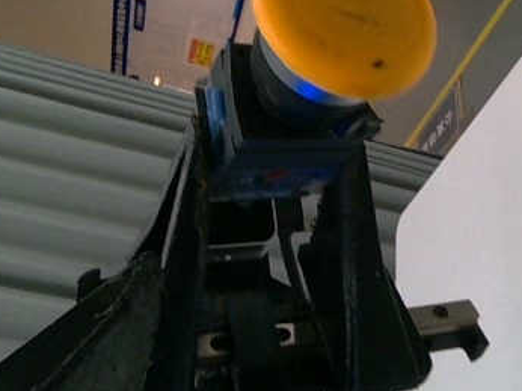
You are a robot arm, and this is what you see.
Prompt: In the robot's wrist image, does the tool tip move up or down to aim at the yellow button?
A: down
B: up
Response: B

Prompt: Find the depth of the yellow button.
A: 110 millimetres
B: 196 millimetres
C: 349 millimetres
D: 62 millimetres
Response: A

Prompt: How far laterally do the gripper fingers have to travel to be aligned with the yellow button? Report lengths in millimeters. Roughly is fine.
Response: Left 10 millimetres.

